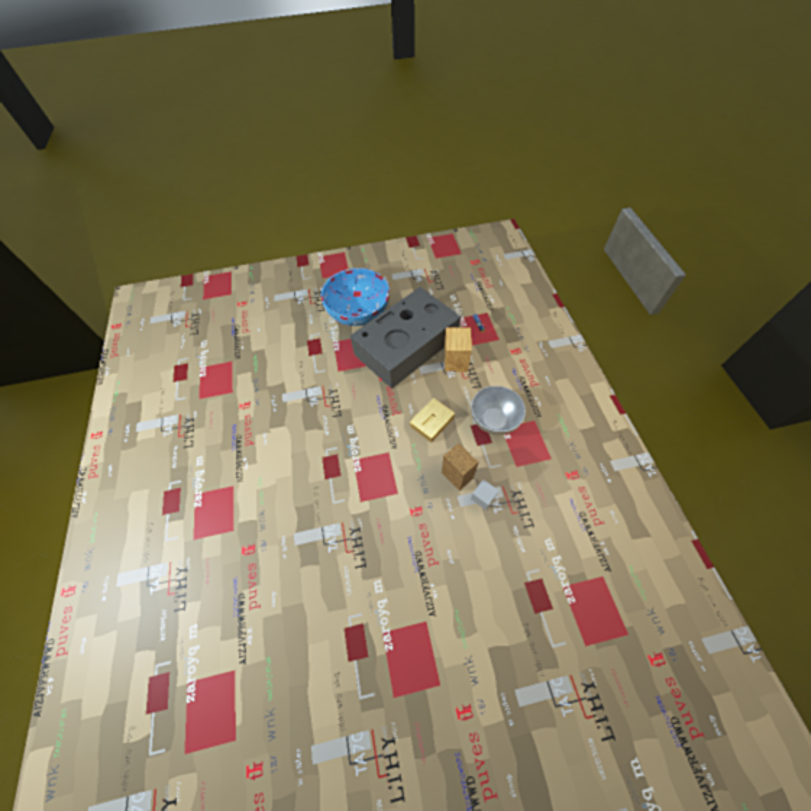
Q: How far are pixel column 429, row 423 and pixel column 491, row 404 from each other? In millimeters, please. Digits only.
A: 121
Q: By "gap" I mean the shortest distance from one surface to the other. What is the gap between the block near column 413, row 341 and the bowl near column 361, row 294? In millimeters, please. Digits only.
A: 14
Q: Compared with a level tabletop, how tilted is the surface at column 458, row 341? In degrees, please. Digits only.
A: 0
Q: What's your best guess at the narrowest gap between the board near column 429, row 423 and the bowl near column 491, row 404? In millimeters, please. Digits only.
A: 29
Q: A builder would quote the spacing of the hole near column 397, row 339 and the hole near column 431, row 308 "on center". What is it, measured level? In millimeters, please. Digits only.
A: 100
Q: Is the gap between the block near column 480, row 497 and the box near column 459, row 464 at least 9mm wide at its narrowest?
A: Yes.
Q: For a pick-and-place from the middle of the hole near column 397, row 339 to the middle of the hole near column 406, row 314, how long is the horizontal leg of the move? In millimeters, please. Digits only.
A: 62
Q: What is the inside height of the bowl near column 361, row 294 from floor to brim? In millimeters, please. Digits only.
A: 51
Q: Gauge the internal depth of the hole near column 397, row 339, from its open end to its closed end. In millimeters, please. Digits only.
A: 8
